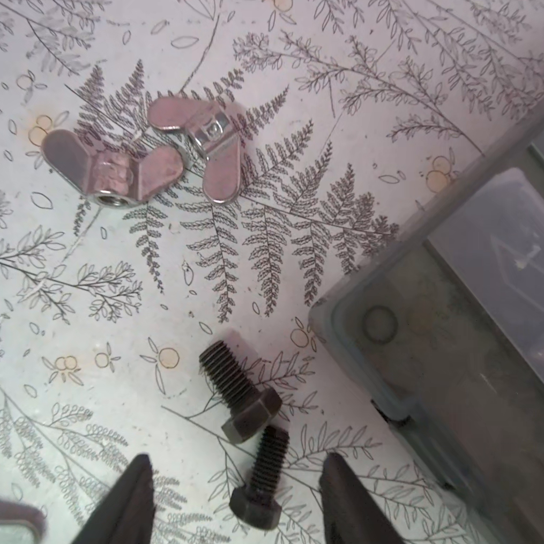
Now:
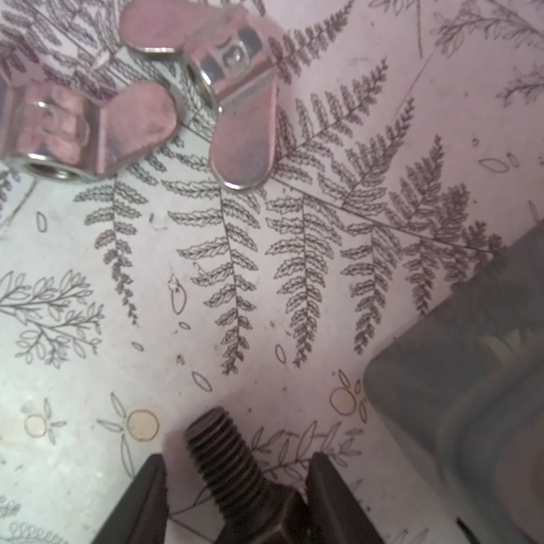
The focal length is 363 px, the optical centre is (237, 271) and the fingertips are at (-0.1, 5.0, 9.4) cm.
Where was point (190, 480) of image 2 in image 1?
[200, 393]
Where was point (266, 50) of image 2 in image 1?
[234, 122]
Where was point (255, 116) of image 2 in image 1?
[228, 161]
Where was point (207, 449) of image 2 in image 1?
[211, 362]
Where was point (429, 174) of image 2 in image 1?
[346, 188]
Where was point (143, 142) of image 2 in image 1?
[163, 181]
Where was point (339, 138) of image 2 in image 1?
[285, 170]
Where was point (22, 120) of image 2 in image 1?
[97, 173]
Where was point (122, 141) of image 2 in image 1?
[151, 181]
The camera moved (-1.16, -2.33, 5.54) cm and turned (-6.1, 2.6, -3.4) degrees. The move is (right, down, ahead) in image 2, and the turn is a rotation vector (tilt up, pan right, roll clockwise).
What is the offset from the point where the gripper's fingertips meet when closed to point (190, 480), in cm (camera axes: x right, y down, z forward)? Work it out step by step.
Match in image 1: (200, 393)
Lens distortion: small
Corrected for the turn = (200, 393) rotated by (6.1, -2.6, 3.4) degrees = (179, 349)
Shift in y = 349 - 480 = -131 px
Pixels from centre = 349 - 271 = 78 px
Depth = (focal length * move down - pixels from centre * move ahead) / shift = (363 * (-2.33) - 78 * 5.54) / (-131) = (-845.79 - 432.12) / (-131) = -1277.91 / (-131) = 9.8 cm
Right of the camera ~ -1.3 cm
Down from the camera ~ 5.3 cm
Offset = (right, down, depth) - fingertips = (-1.3, 5.3, 9.8) - (-0.1, 5.0, 9.4) = (-1.2, 0.3, 0.4) cm
Between the fingers? yes
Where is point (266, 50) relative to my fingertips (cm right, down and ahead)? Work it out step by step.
Match in image 1: (234, 122)
Lens distortion: small
Corrected for the turn = (234, 122) rotated by (6.1, -2.6, 3.4) degrees = (227, 74)
Shift in x = 227 - 266 = -39 px
Pixels from centre = 227 - 237 = -10 px
Depth = (focal length * move right - pixels from centre * move ahead) / shift = (363 * (-1.16) - (-10) * 5.54) / (-39) = (-421.08 - (-55.4)) / (-39) = -365.68 / (-39) = 9.4 cm
Right of the camera ~ 0.7 cm
Down from the camera ~ -5.4 cm
Offset = (right, down, depth) - fingertips = (0.7, -5.4, 9.4) - (-0.1, 5.0, 9.4) = (0.8, -10.4, 0.0) cm
Between the fingers? no
